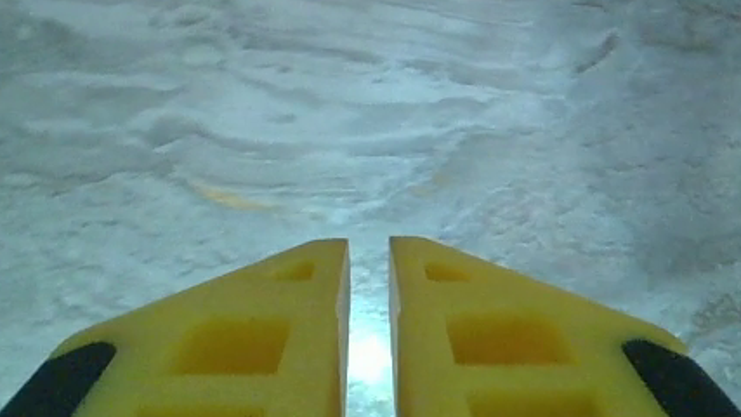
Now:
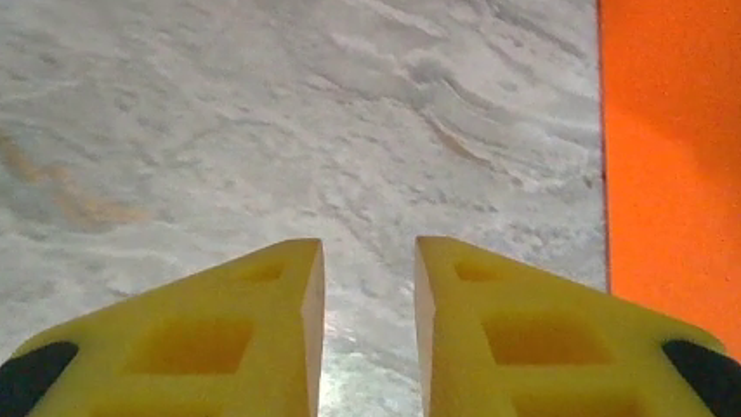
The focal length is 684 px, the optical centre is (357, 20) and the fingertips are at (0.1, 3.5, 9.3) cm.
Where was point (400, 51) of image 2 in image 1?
[122, 118]
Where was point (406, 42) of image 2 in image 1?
[129, 106]
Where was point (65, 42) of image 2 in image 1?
out of view
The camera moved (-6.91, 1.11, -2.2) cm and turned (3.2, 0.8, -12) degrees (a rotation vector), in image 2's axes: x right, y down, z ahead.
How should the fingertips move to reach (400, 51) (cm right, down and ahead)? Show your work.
Match in image 1: (122, 118)
Lens distortion: small
Without the rotation = (122, 118) rotated by (-3.2, -0.8, 12) degrees = (90, 105)
Parallax in x = 90 - 400 = -310 px
Pixels from centre = 90 - 357 = -267 px
Depth = (focal length * move right - pixels from centre * move ahead) / parallax = (684 * (-6.91) - (-267) * (-2.2)) / (-310) = (-4726.44 - 587.4) / (-310) = -5313.84 / (-310) = 17.1 cm
Right of the camera = (x - centre x) * depth / focal length = (400 - 357) * 17.1 / 684 = 1.1 cm
Down from the camera = (y - centre y) * depth / focal length = (51 - 20) * 17.1 / 684 = 0.8 cm
Offset = (right, down, depth) - fingertips = (1.1, 0.8, 17.1) - (0.1, 3.5, 9.3) = (1.0, -2.7, 7.8) cm
Is that point where the fingertips would close? no
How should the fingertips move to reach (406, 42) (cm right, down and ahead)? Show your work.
Match in image 1: (129, 106)
Lens distortion: small
Without the rotation = (129, 106) rotated by (-3.2, -0.8, 12) degrees = (100, 94)
Parallax in x = 100 - 406 = -306 px
Pixels from centre = 100 - 357 = -257 px
Depth = (focal length * move right - pixels from centre * move ahead) / parallax = (684 * (-6.91) - (-257) * (-2.2)) / (-306) = (-4726.44 - 565.4) / (-306) = -5291.84 / (-306) = 17.3 cm
Right of the camera = (x - centre x) * depth / focal length = (406 - 357) * 17.3 / 684 = 1.2 cm
Down from the camera = (y - centre y) * depth / focal length = (42 - 20) * 17.3 / 684 = 0.6 cm
Offset = (right, down, depth) - fingertips = (1.2, 0.6, 17.3) - (0.1, 3.5, 9.3) = (1.1, -2.9, 8.0) cm
Is that point where the fingertips would close? no
